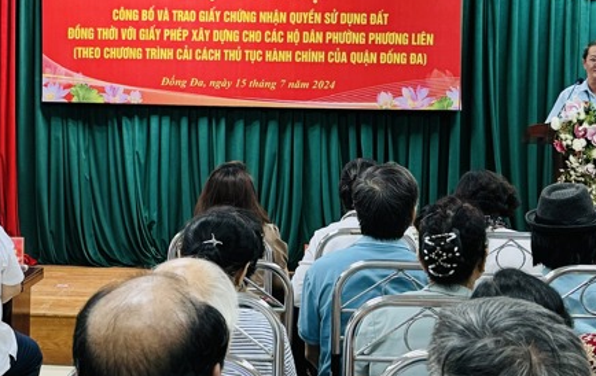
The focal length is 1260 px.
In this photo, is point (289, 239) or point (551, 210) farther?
point (289, 239)

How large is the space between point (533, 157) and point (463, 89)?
0.57 m

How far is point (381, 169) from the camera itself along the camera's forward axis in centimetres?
378

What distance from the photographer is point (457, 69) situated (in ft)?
24.7

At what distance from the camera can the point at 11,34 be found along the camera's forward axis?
24.9 feet

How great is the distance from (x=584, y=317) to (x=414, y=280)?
0.65 meters

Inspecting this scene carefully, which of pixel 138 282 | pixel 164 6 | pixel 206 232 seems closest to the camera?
pixel 138 282

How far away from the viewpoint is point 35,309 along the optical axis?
20.0 ft

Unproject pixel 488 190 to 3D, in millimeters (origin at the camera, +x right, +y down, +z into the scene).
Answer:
(673, 9, 4592)

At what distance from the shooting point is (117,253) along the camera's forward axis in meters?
7.71

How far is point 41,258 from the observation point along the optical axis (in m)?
7.75

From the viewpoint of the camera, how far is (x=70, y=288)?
6727 mm

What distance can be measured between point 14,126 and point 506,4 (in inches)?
119

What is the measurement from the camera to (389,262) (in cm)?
325

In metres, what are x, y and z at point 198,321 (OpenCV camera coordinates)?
(-0.13, 0.18, 1.66)

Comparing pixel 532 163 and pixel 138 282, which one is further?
pixel 532 163

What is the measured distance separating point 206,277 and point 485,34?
18.6ft

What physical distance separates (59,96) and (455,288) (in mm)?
4966

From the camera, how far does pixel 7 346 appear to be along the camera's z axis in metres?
4.14

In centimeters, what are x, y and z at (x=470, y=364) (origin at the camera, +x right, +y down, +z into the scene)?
(23, 23, 168)

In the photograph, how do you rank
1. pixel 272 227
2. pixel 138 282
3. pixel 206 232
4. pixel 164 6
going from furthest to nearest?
pixel 164 6 → pixel 272 227 → pixel 206 232 → pixel 138 282

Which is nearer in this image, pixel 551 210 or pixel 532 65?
pixel 551 210

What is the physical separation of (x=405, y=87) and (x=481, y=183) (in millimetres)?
2999
